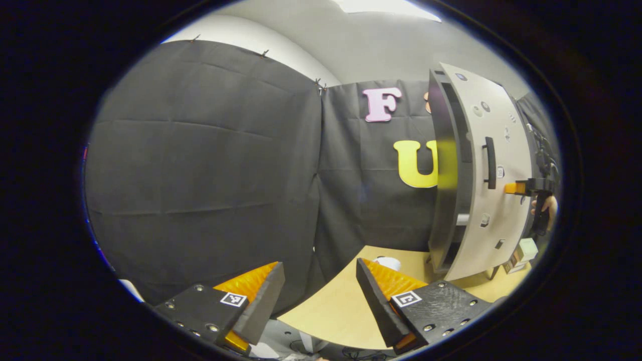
Find the depth of the black cloth wall at (200, 165).
581 millimeters
Report the depth value at the cabinet at (452, 175).
433 millimeters
Distance, the cabinet at (452, 175) to point (339, 279)?
690 millimeters
If I'm looking through this camera, how far away is point (449, 180)?
467 millimeters
